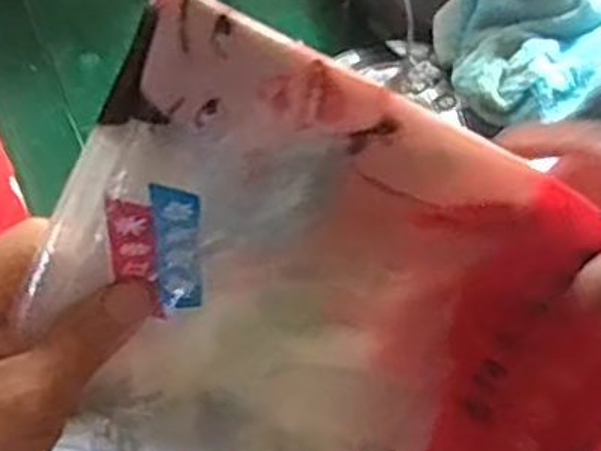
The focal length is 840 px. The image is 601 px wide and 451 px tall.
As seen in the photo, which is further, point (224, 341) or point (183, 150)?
point (224, 341)

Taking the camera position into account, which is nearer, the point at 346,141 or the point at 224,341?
the point at 346,141

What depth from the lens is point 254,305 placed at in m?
0.33

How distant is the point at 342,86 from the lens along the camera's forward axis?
284 millimetres

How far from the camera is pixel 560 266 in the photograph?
345mm

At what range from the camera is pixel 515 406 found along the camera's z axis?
1.232ft

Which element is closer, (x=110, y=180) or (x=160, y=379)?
(x=110, y=180)

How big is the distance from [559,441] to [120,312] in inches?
8.65

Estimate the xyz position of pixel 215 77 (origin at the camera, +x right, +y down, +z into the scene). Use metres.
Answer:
(-0.024, -0.043, 0.271)

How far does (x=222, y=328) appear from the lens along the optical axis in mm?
323

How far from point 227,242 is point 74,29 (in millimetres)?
655

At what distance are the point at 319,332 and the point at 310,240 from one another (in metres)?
0.04

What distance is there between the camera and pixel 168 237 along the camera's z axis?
0.29m

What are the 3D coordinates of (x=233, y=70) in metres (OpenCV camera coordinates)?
(-0.019, -0.046, 0.272)

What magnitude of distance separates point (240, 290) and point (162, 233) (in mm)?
41

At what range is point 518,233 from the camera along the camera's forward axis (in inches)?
13.09

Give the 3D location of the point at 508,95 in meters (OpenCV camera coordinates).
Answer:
(0.169, -0.105, 0.688)

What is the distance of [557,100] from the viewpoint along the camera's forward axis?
2.283 feet

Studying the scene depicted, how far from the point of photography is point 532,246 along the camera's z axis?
33.8 cm

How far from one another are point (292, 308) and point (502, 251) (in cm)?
8.8

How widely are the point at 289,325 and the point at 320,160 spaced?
73mm
